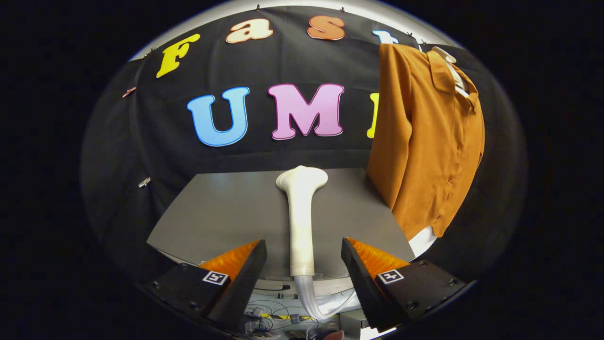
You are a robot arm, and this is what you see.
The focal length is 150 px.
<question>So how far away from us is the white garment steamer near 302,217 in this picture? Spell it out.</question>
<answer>Two hundred forty-three millimetres.</answer>
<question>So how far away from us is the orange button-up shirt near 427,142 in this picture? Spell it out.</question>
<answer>Two hundred eighteen millimetres.</answer>
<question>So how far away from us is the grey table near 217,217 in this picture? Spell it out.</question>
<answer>Two hundred sixty-nine millimetres.</answer>
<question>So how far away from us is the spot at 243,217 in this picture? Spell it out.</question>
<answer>Two hundred seventy-two millimetres.</answer>
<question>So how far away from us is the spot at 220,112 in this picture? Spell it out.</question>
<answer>Five hundred seventy-three millimetres.</answer>
